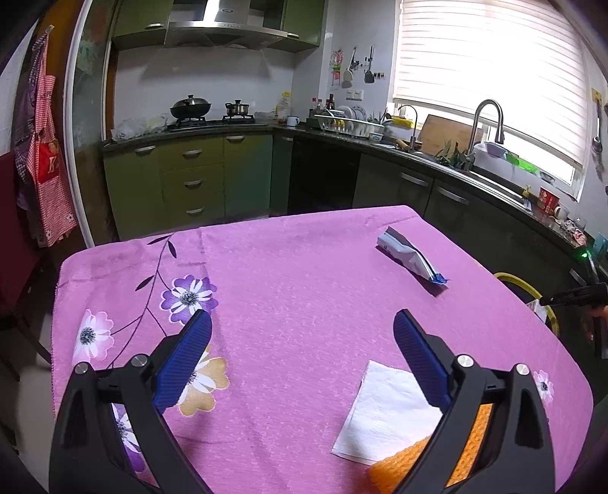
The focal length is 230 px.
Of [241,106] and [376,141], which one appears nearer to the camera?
[376,141]

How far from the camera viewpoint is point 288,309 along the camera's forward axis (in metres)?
0.228

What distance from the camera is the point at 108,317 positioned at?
175 mm

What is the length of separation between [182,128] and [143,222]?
732mm

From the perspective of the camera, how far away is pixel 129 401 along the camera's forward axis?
0.144ft

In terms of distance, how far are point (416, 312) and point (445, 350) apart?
0.589 feet

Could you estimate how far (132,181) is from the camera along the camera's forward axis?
121.4 cm

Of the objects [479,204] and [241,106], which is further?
[241,106]

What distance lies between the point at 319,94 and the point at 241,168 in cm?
97.5

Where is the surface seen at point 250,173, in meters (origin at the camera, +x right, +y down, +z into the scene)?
(-0.397, -0.581, 1.699)

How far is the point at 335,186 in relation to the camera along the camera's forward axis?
1.256 metres

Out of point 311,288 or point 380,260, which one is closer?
point 311,288

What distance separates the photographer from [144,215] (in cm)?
137.6

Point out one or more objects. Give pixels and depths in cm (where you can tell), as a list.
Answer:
- orange scrap (399, 466)
- white napkin (384, 414): 13.8 cm
- white-and-blue wrapper (409, 256): 30.4 cm

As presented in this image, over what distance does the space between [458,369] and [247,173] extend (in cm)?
180.4

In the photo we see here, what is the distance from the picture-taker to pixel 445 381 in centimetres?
6.0

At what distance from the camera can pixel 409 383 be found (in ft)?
0.529

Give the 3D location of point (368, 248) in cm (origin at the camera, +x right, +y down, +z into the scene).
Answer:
(9.8, -0.1, 33.4)
